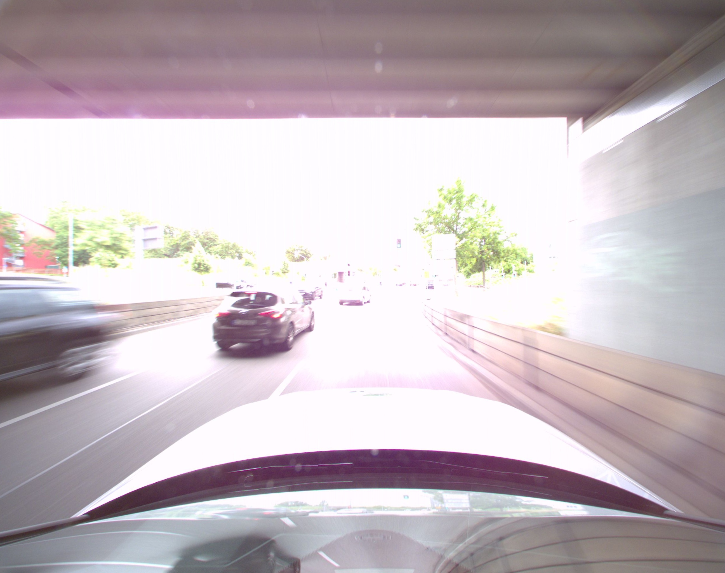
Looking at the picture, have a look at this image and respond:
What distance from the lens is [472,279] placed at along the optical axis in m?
61.0

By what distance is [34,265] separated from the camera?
60331 mm

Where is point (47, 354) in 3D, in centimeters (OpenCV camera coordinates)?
(-473, 102, 401)

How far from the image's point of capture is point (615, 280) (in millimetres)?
5036

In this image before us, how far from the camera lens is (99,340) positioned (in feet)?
15.9

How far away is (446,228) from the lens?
26.9 m

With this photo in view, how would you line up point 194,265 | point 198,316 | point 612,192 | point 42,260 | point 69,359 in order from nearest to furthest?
point 69,359 → point 612,192 → point 198,316 → point 194,265 → point 42,260

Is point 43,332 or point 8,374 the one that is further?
point 43,332

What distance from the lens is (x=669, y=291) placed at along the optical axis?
163 inches

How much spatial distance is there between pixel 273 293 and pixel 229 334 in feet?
4.12

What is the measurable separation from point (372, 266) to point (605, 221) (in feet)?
240

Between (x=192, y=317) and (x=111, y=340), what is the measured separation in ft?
23.2

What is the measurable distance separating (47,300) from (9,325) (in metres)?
0.66

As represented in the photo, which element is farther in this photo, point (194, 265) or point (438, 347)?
point (194, 265)

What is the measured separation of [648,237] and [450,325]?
13.9 ft

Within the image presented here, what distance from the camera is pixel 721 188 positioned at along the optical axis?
3531 mm

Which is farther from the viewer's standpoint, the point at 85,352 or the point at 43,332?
the point at 85,352

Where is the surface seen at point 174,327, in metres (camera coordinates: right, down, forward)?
(-6.90, 1.49, 9.68)

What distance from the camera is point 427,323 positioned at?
33.5ft

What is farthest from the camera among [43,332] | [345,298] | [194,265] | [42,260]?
[42,260]

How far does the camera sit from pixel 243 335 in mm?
5709

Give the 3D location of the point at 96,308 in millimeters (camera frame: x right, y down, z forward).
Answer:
(-4825, 407, 4824)

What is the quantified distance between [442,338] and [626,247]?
419cm
